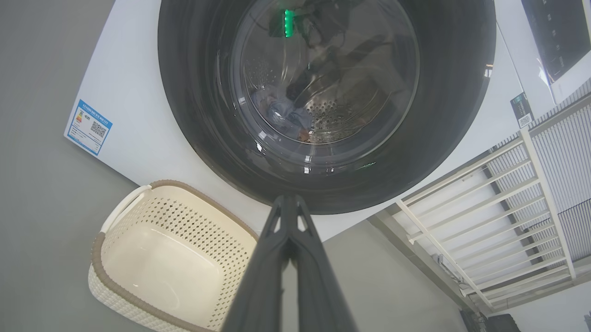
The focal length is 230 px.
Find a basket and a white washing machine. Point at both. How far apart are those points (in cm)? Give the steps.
Basket: at (173, 248), depth ~ 50.8 cm
White washing machine: at (452, 72), depth ~ 30.8 cm
Gap across the image ~ 58.9 cm
Depth gap = 50.8 - 30.8 = 20.0 cm
Total distance = sqrt(gap across the image**2 + depth gap**2) = sqrt(58.9**2 + 20.0**2) = 62.2 cm
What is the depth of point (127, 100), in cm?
38.4
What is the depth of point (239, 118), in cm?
39.0
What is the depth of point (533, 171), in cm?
136.6
